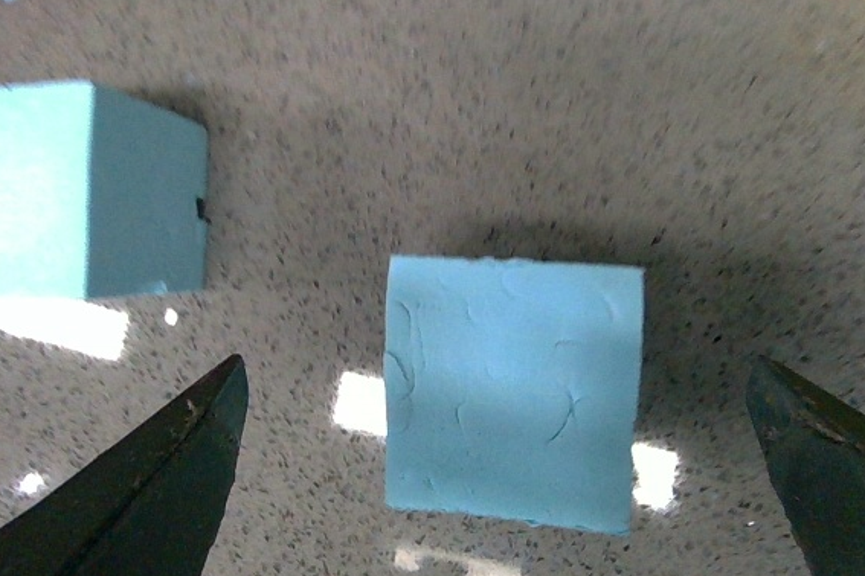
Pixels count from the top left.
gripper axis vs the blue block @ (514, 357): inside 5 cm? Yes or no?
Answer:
Yes.
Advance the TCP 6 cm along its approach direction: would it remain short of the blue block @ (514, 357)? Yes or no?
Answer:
No.
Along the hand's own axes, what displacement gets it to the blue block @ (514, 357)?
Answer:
Right 1.0 cm, down 2.3 cm, forward 3.0 cm.
